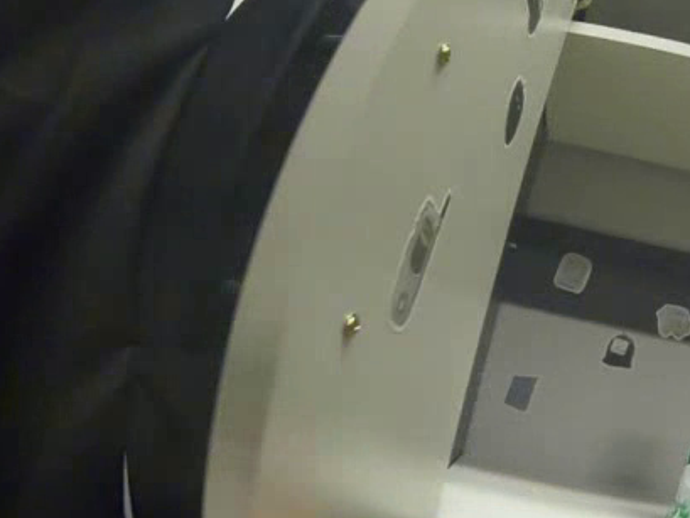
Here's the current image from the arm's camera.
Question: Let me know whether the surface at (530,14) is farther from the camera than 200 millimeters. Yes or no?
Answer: Yes.

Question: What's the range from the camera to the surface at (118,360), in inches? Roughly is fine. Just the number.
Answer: 34

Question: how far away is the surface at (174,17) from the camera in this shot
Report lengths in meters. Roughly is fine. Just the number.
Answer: 0.96

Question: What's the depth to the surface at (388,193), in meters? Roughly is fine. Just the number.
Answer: 0.16

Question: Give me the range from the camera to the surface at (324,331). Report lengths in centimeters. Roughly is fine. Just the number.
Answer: 14

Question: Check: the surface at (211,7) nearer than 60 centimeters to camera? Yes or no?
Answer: No.

